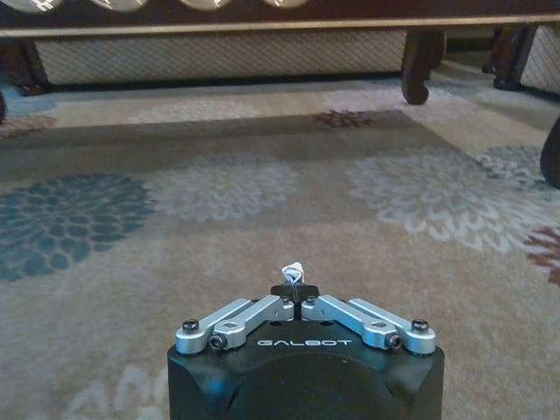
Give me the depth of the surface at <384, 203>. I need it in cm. 67.1
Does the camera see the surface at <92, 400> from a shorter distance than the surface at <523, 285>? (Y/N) Y
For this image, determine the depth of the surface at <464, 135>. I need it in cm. 99.9
